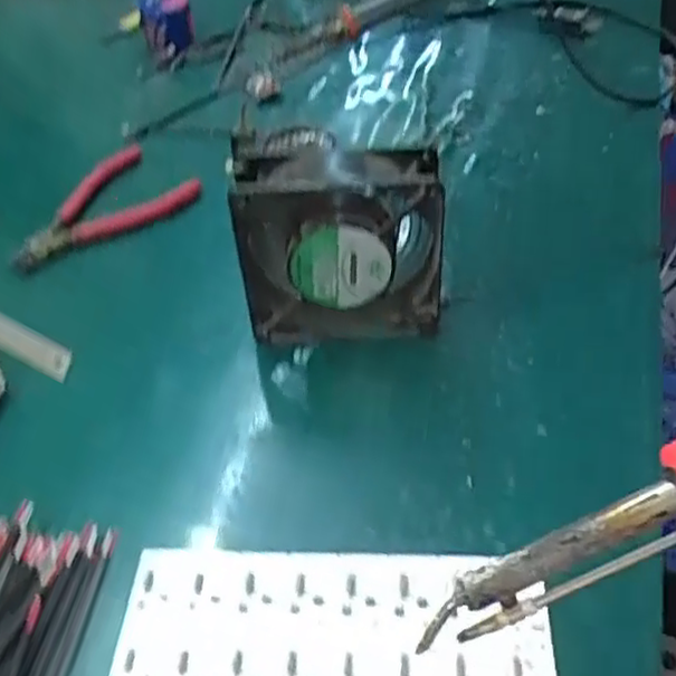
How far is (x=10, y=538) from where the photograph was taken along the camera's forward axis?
39.6 centimetres

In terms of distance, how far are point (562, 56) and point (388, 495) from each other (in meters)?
0.491

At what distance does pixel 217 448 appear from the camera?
468mm

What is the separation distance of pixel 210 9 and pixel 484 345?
3.103 ft

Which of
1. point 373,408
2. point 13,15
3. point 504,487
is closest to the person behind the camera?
point 504,487

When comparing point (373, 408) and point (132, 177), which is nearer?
point (373, 408)

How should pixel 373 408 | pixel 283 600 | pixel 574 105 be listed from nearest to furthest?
pixel 283 600 < pixel 373 408 < pixel 574 105

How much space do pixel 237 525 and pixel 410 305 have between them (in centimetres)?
17.9

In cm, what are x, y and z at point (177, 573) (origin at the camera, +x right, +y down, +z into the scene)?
(-8.2, 12.0, 40.0)

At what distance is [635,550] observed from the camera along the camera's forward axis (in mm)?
282

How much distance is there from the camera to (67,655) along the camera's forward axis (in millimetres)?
372

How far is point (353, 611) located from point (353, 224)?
20.8 cm

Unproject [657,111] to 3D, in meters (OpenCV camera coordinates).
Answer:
(0.286, -0.203, 0.699)

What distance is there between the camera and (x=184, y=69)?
77.2cm

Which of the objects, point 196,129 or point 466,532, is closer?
point 466,532

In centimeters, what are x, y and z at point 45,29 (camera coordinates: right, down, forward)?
(-41.2, -43.4, 111.8)

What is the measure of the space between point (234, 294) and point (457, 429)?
0.572 ft

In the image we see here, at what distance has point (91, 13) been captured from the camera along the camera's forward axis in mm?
1065

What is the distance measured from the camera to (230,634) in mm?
375

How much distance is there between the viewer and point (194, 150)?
26.78 inches

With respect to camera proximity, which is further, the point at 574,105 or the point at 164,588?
the point at 574,105

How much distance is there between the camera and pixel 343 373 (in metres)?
0.498
